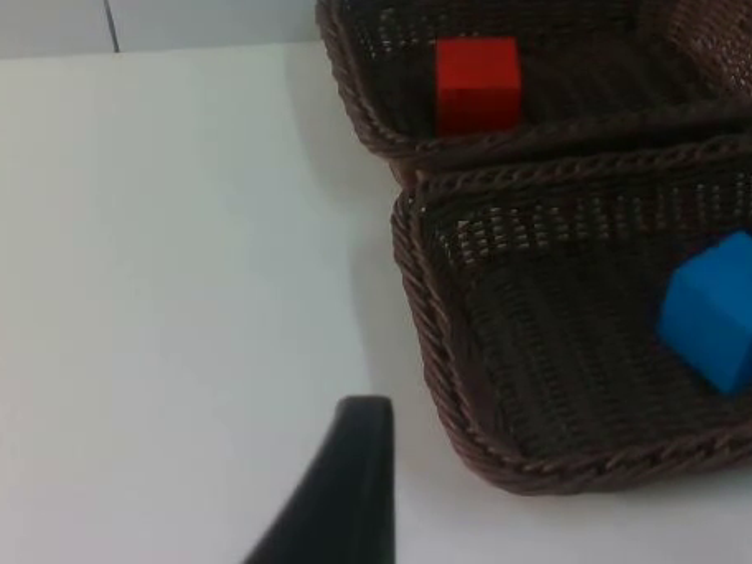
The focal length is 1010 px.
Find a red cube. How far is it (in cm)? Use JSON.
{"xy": [477, 70], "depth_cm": 61.5}
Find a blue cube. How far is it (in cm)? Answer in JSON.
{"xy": [736, 309], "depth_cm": 48.2}
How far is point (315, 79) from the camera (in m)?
0.723
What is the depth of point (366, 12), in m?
0.693
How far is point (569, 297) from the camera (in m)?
0.552
